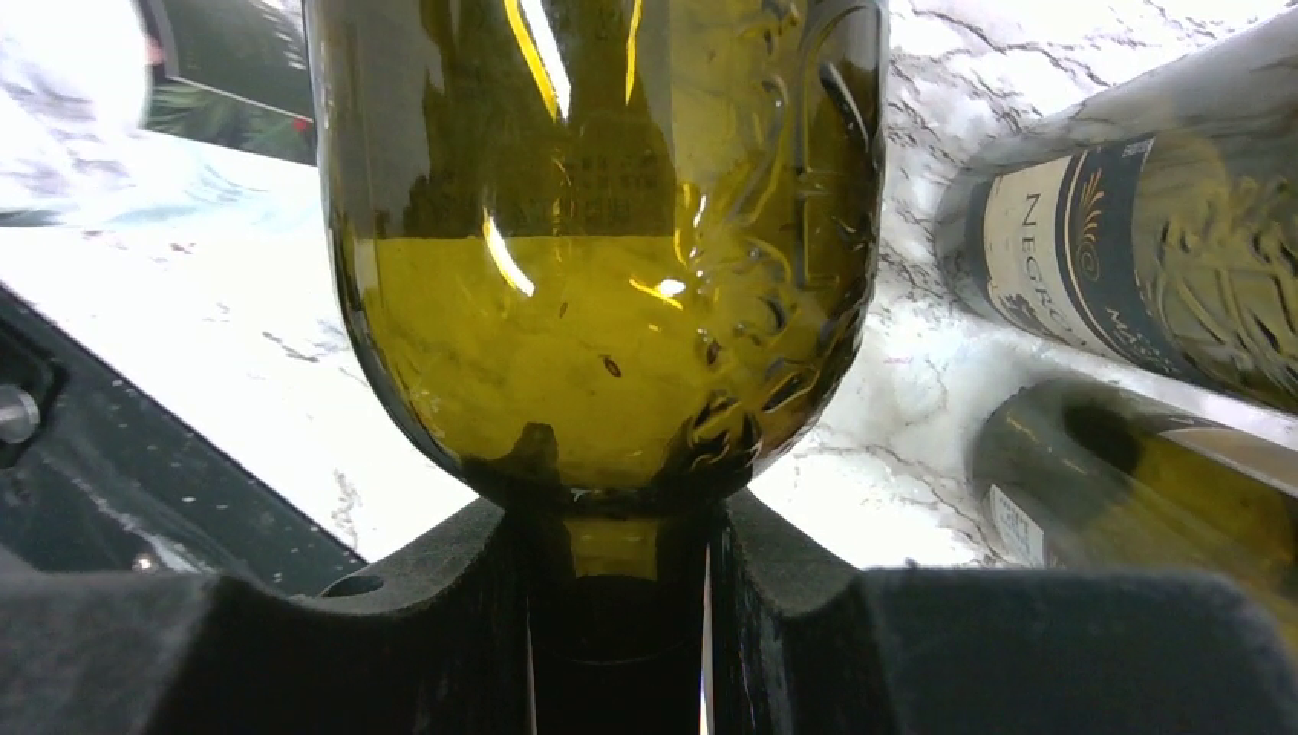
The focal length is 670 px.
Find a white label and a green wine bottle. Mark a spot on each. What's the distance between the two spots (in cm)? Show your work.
White label: pixel (1024, 284), depth ≈ 17.6 cm
Green wine bottle: pixel (602, 160), depth ≈ 7.1 cm
Difference across the image ≈ 10.4 cm
Depth difference = 17.6 - 7.1 = 10.5 cm
Straight-line distance = √(difference across the image² + depth difference²) = √(10.4² + 10.5²) = 14.8 cm
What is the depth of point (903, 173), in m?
0.260
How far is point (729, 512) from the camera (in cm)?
10.1
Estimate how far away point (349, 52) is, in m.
0.075
